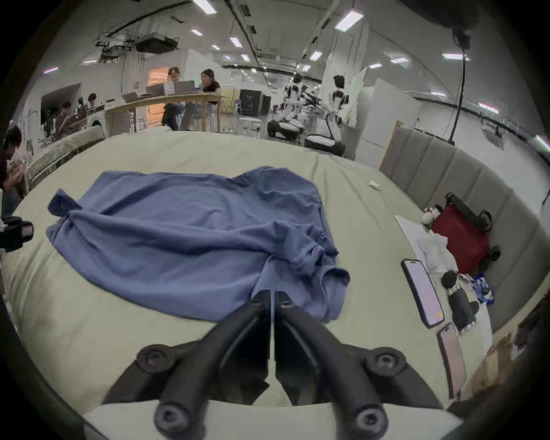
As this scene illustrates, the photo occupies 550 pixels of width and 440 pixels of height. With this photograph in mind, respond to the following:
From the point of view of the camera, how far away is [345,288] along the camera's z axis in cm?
19.5

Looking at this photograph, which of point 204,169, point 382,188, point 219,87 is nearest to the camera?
point 204,169

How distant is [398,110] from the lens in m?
1.880

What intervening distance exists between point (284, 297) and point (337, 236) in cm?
23.8

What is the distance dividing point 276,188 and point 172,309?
28.9 cm

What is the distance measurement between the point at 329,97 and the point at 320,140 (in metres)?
0.777

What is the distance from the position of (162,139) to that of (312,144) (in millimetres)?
2408

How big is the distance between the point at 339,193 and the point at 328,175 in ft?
0.443

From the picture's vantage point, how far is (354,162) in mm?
880

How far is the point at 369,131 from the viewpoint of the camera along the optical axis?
2285 mm

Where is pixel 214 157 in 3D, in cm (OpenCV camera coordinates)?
(-20.5, -21.1, 50.0)

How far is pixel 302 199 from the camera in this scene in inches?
12.42

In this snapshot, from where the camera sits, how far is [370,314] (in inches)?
7.14

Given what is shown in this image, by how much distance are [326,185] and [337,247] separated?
26.4 centimetres

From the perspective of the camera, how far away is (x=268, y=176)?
1.151ft

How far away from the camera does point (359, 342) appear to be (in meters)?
0.149

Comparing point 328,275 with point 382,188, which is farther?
point 382,188

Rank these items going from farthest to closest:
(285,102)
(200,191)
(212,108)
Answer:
(285,102), (212,108), (200,191)

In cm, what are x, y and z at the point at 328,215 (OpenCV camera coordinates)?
(12.0, -1.0, 35.1)

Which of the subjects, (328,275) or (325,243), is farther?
(325,243)

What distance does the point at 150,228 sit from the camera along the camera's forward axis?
19.2 centimetres

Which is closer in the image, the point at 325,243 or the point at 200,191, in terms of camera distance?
the point at 325,243

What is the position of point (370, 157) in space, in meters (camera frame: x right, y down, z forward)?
(1.777, -1.157, 2.556)
